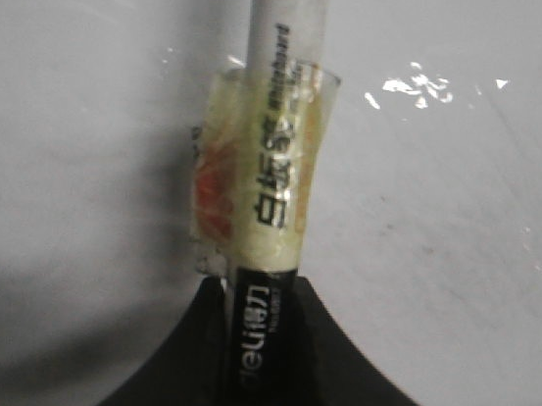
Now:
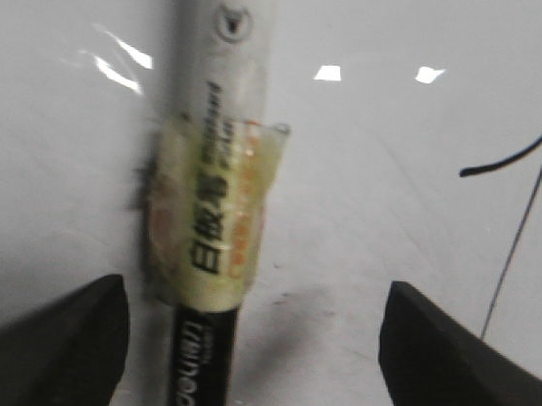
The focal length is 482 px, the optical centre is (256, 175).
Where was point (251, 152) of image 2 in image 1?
moved
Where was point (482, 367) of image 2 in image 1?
on the gripper
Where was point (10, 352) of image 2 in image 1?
on the gripper
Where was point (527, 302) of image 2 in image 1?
out of view
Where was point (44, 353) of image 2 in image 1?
on the gripper
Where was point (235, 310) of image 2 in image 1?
moved
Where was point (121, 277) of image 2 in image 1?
on the gripper
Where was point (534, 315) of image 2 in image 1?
out of view
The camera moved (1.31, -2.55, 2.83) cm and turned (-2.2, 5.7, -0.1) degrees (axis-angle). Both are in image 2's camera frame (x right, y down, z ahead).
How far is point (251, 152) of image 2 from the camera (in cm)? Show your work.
Match in image 1: it moved, so can't triangulate
Estimated depth ≈ 9.5 cm
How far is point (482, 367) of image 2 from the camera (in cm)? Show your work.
Match in image 1: it moves with the camera, so can't triangulate
Estimated depth ≈ 7.9 cm
